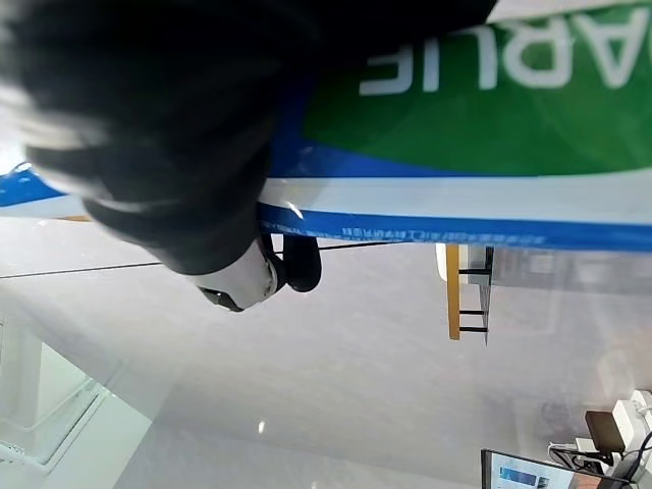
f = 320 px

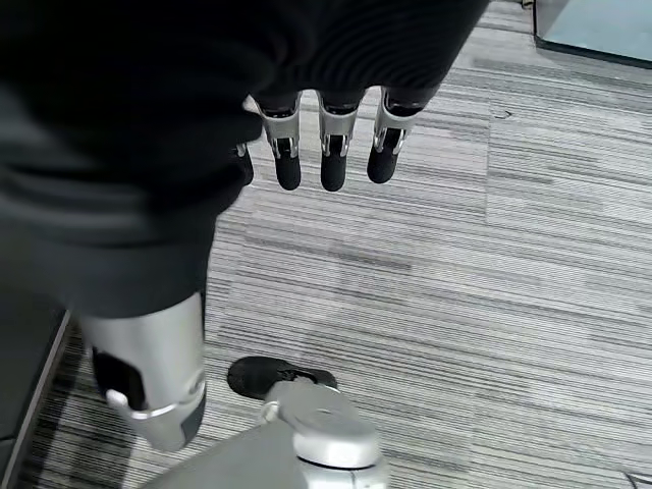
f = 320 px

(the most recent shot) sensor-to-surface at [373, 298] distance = 56.6 cm
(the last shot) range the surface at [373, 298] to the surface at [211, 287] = 29.2 cm
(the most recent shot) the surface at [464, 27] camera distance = 6.9 cm
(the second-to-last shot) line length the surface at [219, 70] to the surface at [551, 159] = 6.9 cm
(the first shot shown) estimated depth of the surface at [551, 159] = 6.8 cm
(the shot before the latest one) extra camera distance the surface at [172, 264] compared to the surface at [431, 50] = 2.2 cm
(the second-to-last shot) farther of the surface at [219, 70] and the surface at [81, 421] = the surface at [81, 421]
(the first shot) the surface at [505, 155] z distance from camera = 7.1 cm
